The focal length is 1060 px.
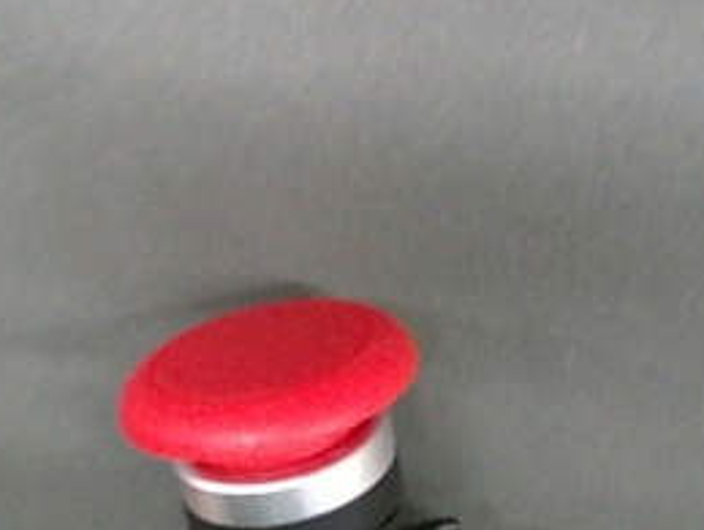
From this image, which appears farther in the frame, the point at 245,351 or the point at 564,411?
the point at 564,411

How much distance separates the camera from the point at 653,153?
153 millimetres

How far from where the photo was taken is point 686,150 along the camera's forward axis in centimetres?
15.3

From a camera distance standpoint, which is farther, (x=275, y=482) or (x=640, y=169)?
(x=640, y=169)

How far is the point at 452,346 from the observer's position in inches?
6.32

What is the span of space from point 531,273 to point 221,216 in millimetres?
47

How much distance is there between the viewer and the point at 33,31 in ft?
0.482

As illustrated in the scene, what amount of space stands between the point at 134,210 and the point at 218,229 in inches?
0.49

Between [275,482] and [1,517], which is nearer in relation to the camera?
[275,482]

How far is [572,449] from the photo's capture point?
16.6cm

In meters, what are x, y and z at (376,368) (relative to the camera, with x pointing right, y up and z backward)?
(0.003, -0.013, -0.136)

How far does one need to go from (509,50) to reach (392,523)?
0.068 m

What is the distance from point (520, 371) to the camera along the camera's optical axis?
16.2cm

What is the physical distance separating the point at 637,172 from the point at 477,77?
1.09 inches

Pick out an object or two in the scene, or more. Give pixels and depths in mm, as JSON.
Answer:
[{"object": "red-capped button", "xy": [278, 419], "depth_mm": 128}]

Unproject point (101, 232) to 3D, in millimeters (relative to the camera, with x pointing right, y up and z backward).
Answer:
(-36, 5, -155)

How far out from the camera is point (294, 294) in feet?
0.518

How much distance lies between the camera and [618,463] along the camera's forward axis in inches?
6.56
